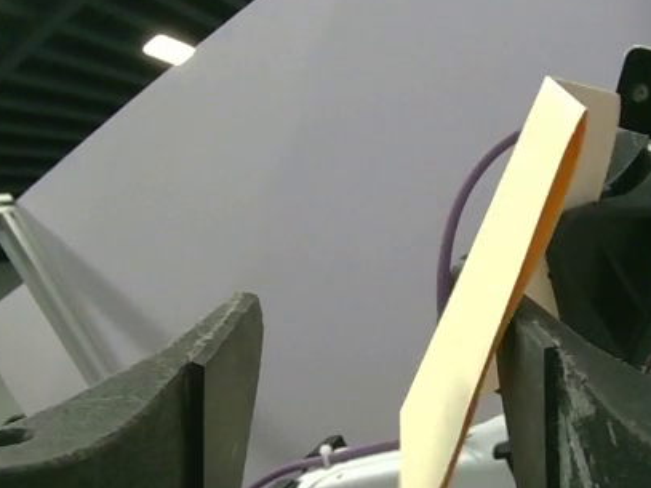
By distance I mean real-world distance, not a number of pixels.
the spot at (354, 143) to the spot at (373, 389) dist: 30 cm
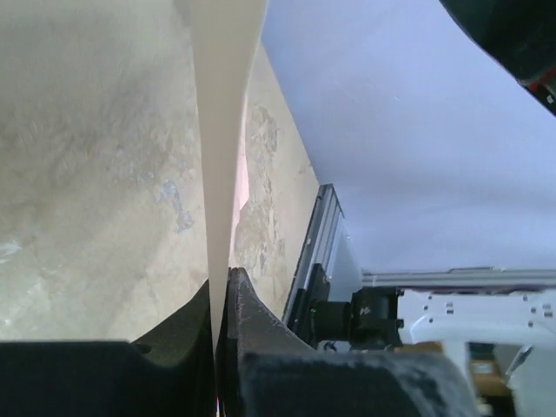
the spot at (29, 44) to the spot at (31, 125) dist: 6 cm
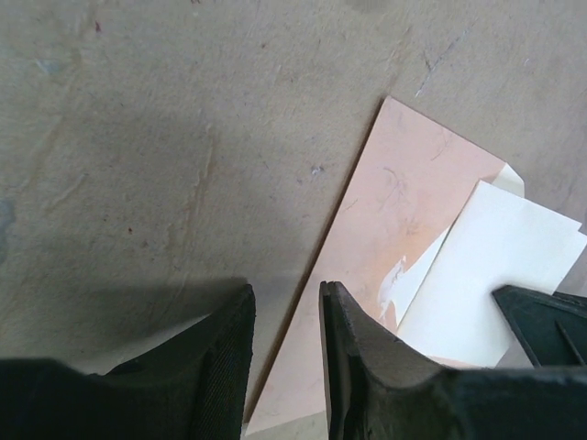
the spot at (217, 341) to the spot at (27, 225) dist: 6 cm
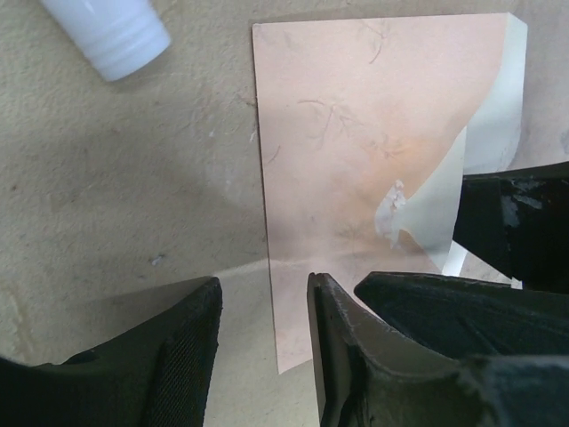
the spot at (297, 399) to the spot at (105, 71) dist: 19 cm
